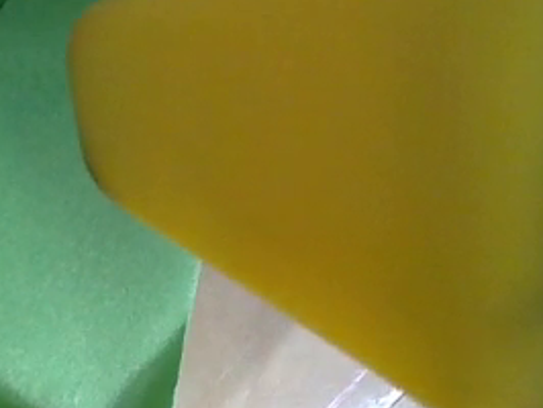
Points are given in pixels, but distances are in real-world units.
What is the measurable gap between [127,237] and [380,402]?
0.219 feet

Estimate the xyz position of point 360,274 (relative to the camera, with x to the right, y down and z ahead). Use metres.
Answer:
(0.005, 0.004, 0.049)

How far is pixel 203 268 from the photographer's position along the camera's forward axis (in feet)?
0.35

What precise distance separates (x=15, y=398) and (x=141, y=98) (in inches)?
1.58

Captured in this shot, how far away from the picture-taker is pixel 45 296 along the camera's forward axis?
0.269 feet

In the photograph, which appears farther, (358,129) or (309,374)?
(309,374)

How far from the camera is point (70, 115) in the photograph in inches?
3.25

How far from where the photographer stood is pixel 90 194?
0.281 ft

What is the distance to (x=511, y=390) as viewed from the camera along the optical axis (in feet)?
0.15

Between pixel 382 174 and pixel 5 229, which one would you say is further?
pixel 5 229

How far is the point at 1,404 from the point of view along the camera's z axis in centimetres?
7.9

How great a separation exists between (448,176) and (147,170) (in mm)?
24

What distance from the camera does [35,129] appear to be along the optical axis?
7.9cm

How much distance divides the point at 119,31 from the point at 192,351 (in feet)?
0.19

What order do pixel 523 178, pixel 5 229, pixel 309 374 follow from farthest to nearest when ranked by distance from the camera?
pixel 309 374 → pixel 5 229 → pixel 523 178

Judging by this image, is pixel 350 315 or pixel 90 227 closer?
pixel 350 315

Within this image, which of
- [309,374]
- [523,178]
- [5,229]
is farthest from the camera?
[309,374]

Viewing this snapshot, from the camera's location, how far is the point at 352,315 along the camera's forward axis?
0.05 meters

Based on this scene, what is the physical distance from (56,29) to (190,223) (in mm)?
34

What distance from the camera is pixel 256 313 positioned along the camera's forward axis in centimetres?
11.4

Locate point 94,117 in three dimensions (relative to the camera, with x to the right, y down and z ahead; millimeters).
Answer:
(-14, -7, 62)

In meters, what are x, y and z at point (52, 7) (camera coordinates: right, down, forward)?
(-0.022, -0.020, 0.080)

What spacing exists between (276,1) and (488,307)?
2.0 cm
